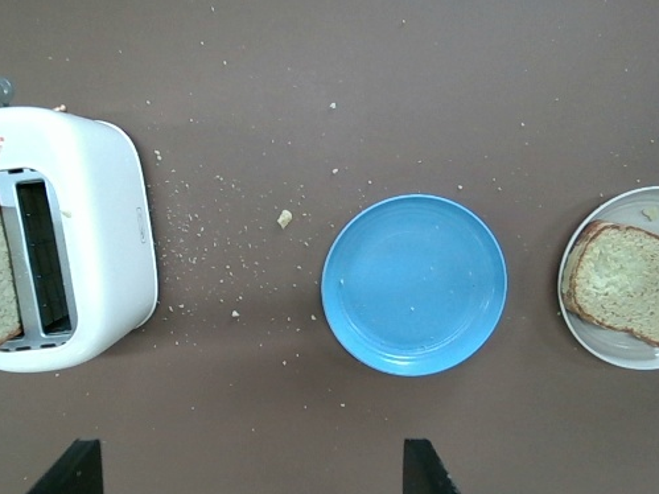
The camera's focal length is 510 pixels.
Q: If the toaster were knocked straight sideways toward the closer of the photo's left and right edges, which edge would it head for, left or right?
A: left
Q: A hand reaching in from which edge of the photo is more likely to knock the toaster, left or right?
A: left
